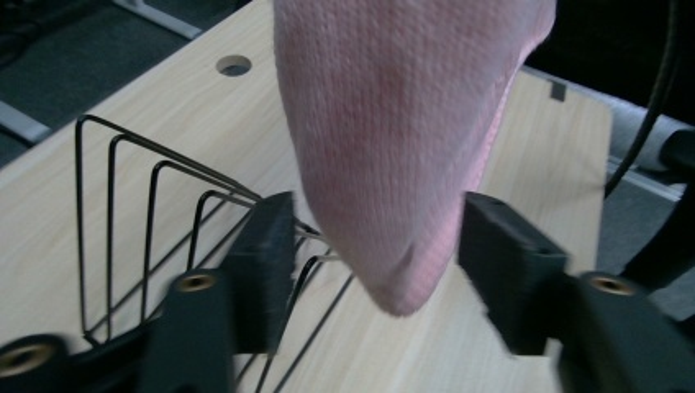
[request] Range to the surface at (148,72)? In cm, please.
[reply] 47.8 centimeters
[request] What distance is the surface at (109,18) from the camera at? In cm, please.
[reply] 157.9 centimeters
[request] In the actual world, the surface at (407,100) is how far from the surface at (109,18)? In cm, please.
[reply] 198.2 centimeters
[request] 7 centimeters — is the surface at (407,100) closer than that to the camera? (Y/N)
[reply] N
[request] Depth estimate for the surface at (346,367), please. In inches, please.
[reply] 11.9 inches
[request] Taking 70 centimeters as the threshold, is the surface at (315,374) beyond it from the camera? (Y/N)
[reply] N
